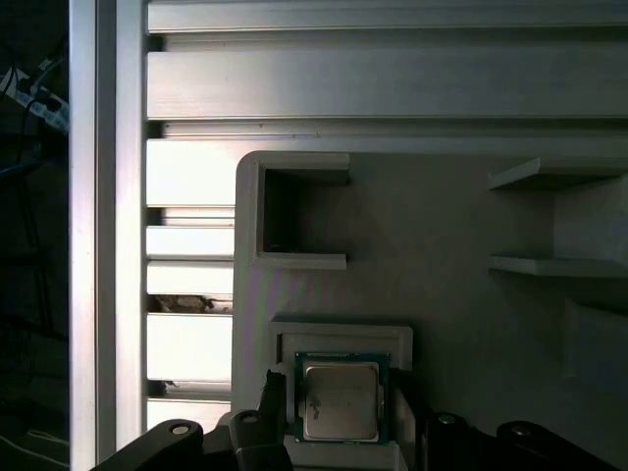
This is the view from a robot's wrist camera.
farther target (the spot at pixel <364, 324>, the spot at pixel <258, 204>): The spot at pixel <364, 324>.
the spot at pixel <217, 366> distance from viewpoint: 17.7 cm.
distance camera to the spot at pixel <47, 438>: 106.2 cm.
